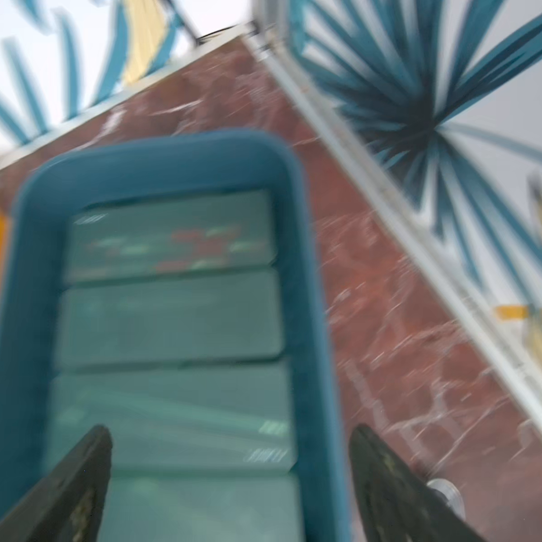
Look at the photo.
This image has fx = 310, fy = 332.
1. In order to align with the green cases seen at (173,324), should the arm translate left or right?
left
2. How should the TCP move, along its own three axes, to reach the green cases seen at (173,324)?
left 5.1 centimetres, down 7.6 centimetres, forward 15.9 centimetres
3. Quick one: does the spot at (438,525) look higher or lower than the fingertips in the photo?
lower
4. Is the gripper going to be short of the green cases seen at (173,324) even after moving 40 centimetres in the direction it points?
no
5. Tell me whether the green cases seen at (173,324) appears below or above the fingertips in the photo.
above
